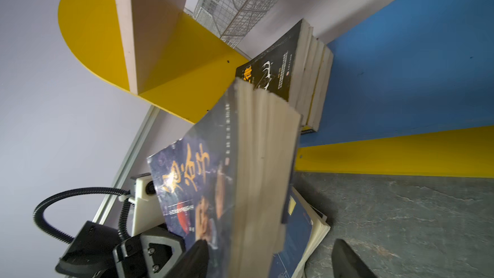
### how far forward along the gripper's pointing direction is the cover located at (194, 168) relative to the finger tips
71 mm.

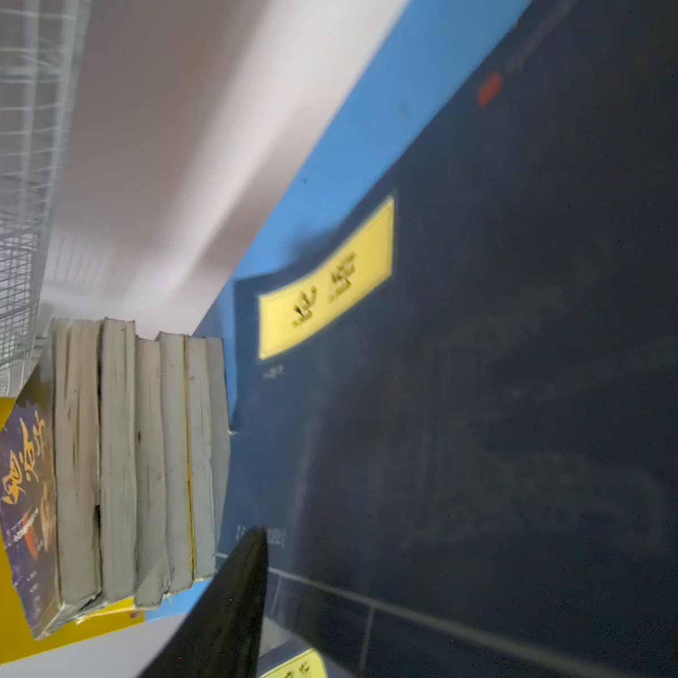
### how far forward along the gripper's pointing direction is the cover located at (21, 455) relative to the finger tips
162 mm.

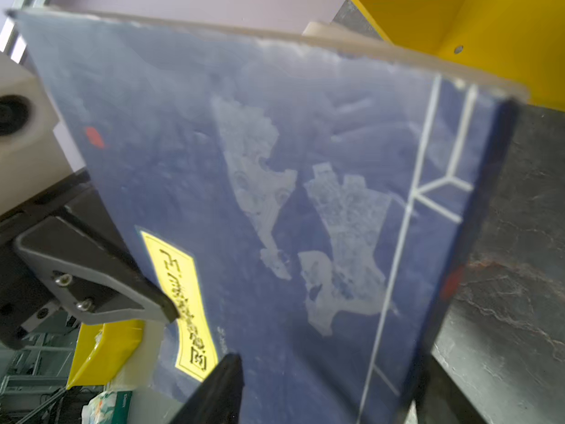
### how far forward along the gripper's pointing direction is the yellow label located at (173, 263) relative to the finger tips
45 mm.

